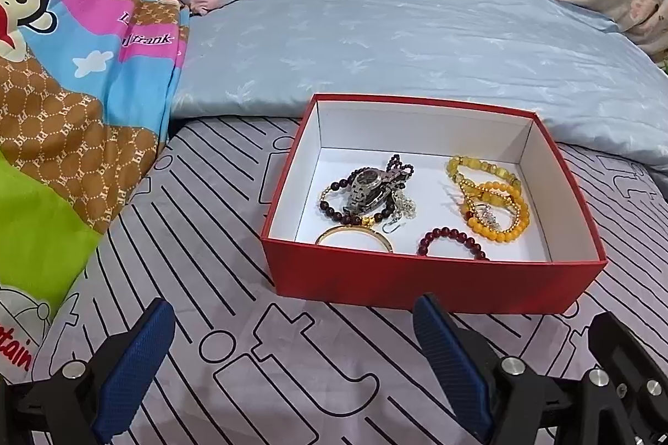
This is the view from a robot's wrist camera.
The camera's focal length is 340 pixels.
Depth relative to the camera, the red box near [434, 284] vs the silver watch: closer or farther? closer
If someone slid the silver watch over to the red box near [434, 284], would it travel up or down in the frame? down
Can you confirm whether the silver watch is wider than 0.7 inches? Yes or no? yes
